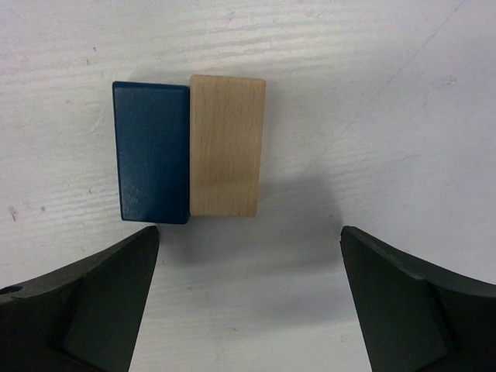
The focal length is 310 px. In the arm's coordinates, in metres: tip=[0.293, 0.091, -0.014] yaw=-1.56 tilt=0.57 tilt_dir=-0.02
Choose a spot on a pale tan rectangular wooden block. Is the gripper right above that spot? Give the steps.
Pale tan rectangular wooden block: pixel (228, 105)
Going straight down, the gripper lands at: (251, 226)
Gap right in the picture ≈ -0.009 m
Gap up in the picture ≈ 0.058 m
Picture right, in the arm's axes = (cos(yaw), sin(yaw)) = (cos(-1.56), sin(-1.56)) = (0.011, -1.000)
Picture up, in the arm's axes = (-sin(yaw), cos(yaw)) = (1.000, 0.011)
Move = gap right · picture right + gap up · picture up = -0.009 · (0.011, -1.000) + 0.058 · (1.000, 0.011) = (0.058, 0.010) m
Goal = tip + move = (0.293, 0.091) + (0.058, 0.010) = (0.351, 0.101) m
Distance to move = √(0.058² + 0.010²) = 0.059 m
Lined up (within 0.02 m)? 0.059 ≥ 0.02, so no
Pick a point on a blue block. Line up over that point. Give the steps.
Blue block: pixel (150, 111)
Going straight down, the gripper lands at: (251, 226)
Gap right in the picture ≈ -0.039 m
Gap up in the picture ≈ 0.055 m
Picture right, in the arm's axes = (cos(yaw), sin(yaw)) = (cos(-1.56), sin(-1.56)) = (0.011, -1.000)
Picture up, in the arm's axes = (-sin(yaw), cos(yaw)) = (1.000, 0.011)
Move = gap right · picture right + gap up · picture up = -0.039 · (0.011, -1.000) + 0.055 · (1.000, 0.011) = (0.055, 0.040) m
Goal = tip + move = (0.293, 0.091) + (0.055, 0.040) = (0.348, 0.131) m
Distance to move = √(0.055² + 0.040²) = 0.068 m
Lined up before the move (within 0.02 m)? 0.068 ≥ 0.02, so no
